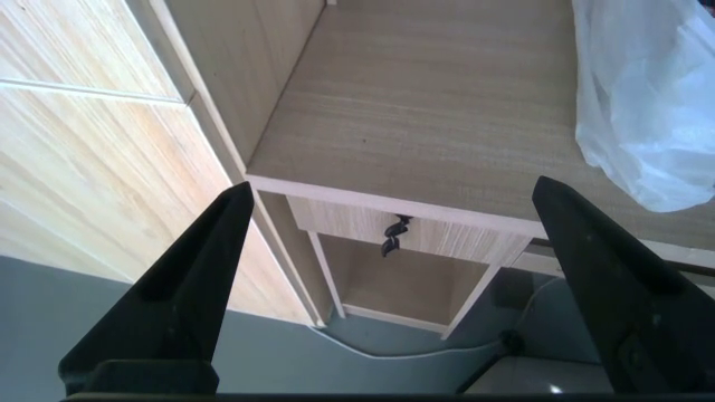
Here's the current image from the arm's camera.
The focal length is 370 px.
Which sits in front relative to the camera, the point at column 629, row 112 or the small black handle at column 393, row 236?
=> the point at column 629, row 112
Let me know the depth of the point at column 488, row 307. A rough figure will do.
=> 104 cm
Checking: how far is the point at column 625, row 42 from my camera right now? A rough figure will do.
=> 34 cm
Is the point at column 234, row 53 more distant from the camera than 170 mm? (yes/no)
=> yes
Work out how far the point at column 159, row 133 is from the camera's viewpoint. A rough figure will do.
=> 34 cm
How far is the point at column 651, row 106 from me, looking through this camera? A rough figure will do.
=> 30 cm
